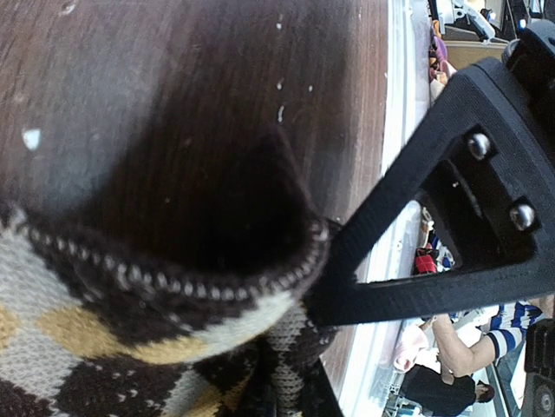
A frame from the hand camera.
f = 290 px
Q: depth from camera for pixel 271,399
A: 7.2 cm.
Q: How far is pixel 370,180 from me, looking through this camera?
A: 18.2 cm.
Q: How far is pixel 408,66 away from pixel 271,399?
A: 32.9 cm.
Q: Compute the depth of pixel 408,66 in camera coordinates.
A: 27.4 cm.
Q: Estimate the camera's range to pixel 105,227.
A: 4.4 cm.
